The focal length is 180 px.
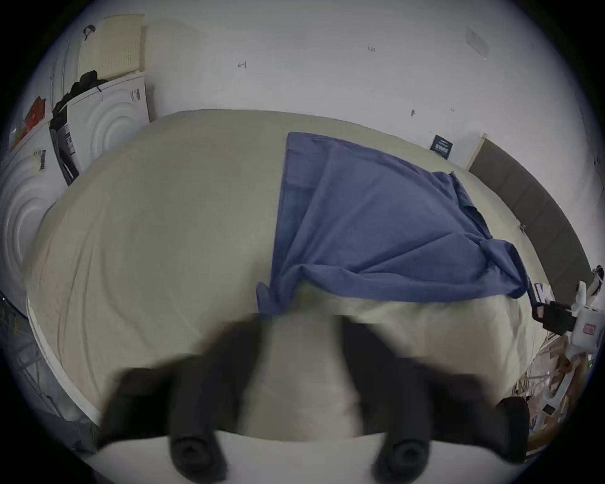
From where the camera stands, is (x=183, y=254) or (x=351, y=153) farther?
(x=351, y=153)

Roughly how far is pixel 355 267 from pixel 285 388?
140mm

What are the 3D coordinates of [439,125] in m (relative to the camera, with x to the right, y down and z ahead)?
(0.868, -0.746, 0.749)

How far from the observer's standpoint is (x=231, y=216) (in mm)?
218

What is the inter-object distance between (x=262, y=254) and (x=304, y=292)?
63 millimetres

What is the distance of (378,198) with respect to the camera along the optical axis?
284 mm

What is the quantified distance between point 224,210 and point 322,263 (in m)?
0.147

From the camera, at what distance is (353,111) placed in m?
0.786

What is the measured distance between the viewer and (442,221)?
272mm

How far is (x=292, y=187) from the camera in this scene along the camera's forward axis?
271 millimetres

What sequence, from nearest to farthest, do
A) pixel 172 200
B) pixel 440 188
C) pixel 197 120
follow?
pixel 172 200 < pixel 440 188 < pixel 197 120

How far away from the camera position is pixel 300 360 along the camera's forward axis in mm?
128

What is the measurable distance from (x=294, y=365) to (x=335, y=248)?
13.3 centimetres

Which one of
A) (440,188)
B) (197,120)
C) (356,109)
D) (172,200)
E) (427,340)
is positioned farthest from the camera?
(356,109)

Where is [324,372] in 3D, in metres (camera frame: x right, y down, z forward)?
(0.018, 0.108, 0.122)

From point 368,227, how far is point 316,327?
0.153 meters

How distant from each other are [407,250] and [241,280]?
21.4 centimetres

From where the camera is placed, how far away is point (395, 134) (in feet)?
2.797

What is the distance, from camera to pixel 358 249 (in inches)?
8.32

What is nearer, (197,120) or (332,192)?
(332,192)

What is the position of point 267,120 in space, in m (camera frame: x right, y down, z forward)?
(-0.137, -0.467, 0.570)

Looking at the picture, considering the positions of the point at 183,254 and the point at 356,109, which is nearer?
the point at 183,254

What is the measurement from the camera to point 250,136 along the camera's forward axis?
1.359 feet
